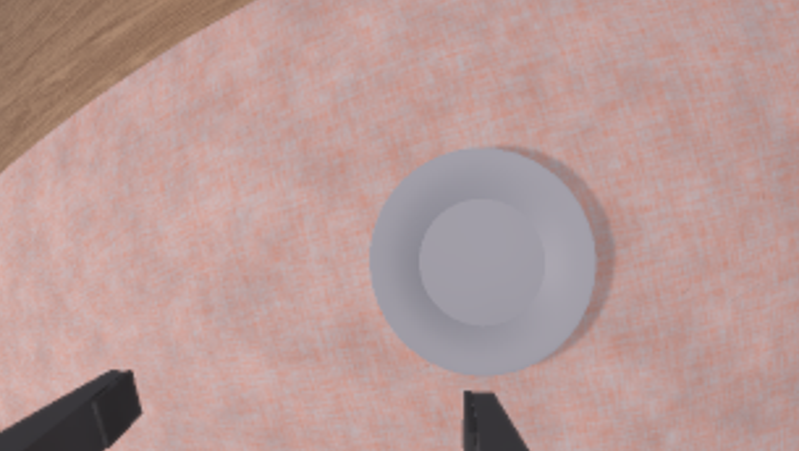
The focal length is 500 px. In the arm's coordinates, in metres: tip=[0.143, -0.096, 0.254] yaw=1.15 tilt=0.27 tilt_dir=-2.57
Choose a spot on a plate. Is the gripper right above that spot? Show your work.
Plate: at (483, 260)
Where the gripper would land: (469, 272)
Gap right in the picture: about 0.011 m
Gap up in the picture: about 0.009 m
Picture right, in the arm's axes = (cos(yaw), sin(yaw)) = (cos(1.15), sin(1.15)) = (0.408, 0.913)
Picture up, in the arm's axes = (-sin(yaw), cos(yaw)) = (-0.913, 0.408)
Move = gap right * picture right + gap up * picture up = 0.011 * (0.408, 0.913) + 0.009 * (-0.913, 0.408) = (-0.004, 0.014) m
Goal = tip + move = (0.143, -0.096) + (-0.004, 0.014) = (0.139, -0.082) m
Distance to move = sqrt((-0.004)^2 + 0.014^2) = 0.015 m
Lined up (within 0.02 m)? 0.015 < 0.02, so yes
